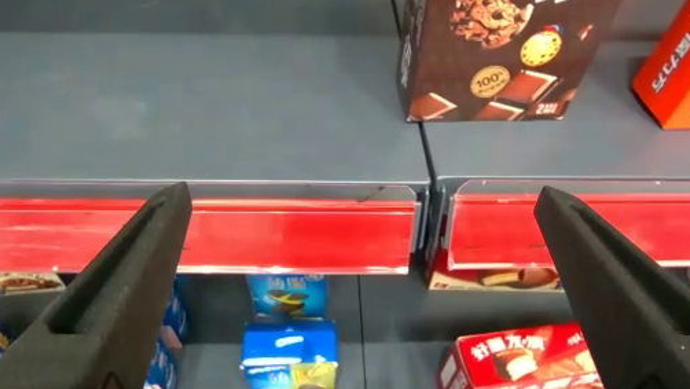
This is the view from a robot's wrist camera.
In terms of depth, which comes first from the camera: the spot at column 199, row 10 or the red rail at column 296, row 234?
the red rail at column 296, row 234
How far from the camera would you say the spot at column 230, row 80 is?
roughly 27.1 centimeters
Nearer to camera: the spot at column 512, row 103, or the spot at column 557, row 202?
the spot at column 557, row 202
